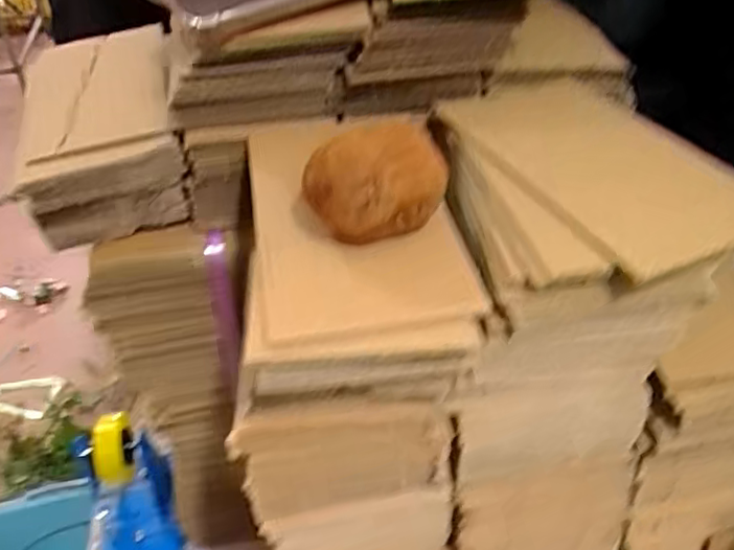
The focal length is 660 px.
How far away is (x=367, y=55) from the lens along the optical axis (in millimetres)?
326

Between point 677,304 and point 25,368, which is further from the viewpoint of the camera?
point 25,368

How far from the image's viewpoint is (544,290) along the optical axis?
0.241 meters

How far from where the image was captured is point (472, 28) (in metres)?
0.331

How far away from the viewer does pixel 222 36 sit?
0.297 meters

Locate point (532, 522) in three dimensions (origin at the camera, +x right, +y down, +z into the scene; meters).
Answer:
(0.076, 0.114, 0.304)

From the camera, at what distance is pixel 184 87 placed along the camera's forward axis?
0.312 m

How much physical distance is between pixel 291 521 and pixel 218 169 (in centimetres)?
17.6

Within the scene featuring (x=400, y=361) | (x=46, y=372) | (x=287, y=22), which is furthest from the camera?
(x=46, y=372)

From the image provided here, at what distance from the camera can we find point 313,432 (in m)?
0.259

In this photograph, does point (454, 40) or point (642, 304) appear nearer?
point (642, 304)

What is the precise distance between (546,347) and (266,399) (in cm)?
11.0

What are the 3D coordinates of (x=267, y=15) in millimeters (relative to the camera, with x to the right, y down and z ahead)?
(-45, -116, 296)

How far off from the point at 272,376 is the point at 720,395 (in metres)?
0.189

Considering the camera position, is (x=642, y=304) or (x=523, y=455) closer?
(x=642, y=304)

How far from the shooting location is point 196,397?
0.431 meters

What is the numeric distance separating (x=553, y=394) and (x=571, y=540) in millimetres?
96

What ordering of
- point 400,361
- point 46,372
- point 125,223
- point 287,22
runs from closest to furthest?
1. point 400,361
2. point 287,22
3. point 125,223
4. point 46,372

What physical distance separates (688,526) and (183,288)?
295 millimetres

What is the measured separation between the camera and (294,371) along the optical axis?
0.750 ft

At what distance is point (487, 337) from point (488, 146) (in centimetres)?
9.1

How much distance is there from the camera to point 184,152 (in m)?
0.332

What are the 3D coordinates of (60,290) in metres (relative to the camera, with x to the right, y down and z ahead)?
(-1.166, 0.058, 2.518)
